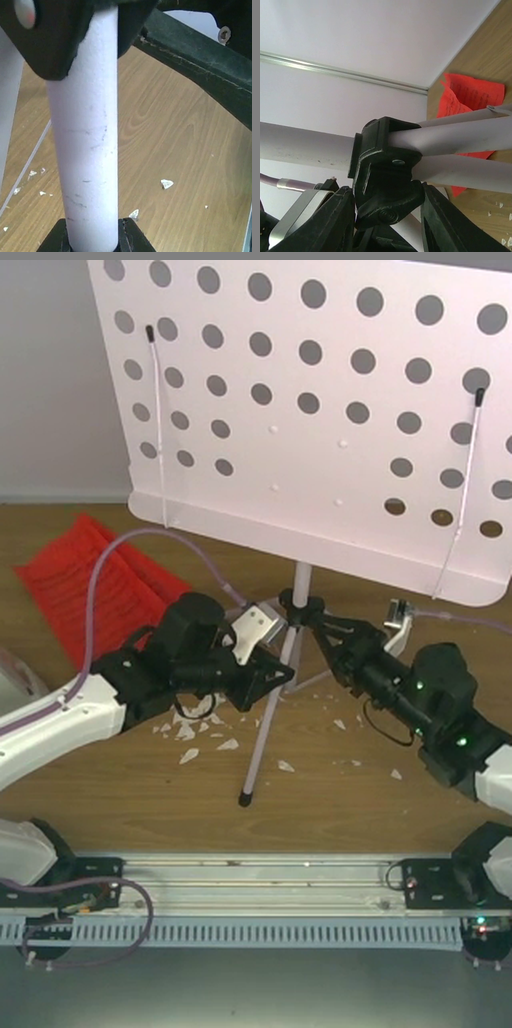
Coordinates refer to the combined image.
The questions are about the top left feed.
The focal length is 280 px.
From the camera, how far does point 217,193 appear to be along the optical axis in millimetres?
383

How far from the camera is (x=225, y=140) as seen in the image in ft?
1.464

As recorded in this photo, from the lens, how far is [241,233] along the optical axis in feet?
1.195

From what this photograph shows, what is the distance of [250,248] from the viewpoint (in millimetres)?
358

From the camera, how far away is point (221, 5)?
11.3 centimetres

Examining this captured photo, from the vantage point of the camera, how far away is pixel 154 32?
0.078 m

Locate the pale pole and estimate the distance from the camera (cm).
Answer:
[89,140], 5.6 cm

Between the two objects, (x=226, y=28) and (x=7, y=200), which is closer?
(x=226, y=28)

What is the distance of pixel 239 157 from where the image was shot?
0.439 meters

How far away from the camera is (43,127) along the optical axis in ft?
1.047

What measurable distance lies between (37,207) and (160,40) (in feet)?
0.785

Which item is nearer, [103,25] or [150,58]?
[103,25]

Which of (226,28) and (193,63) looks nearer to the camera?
(193,63)

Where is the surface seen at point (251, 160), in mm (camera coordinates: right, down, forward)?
(191, 54, 447)

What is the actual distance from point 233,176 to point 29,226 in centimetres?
29.3

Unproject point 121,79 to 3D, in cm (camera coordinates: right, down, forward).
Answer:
(-0.7, -6.9, 41.9)

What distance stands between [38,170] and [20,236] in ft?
0.229

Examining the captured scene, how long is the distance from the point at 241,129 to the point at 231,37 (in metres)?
0.394
